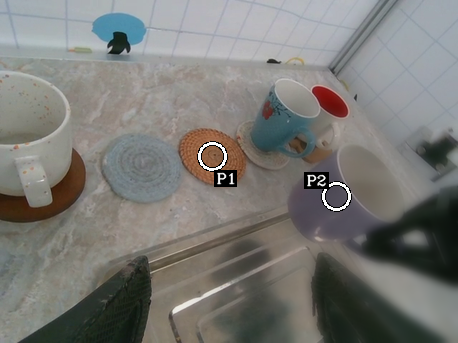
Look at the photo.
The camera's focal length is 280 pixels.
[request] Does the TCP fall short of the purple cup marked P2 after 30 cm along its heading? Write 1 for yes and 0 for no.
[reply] 0
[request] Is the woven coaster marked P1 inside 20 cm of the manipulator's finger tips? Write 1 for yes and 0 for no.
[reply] 0
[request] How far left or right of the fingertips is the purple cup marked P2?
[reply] Right 9.8 cm.
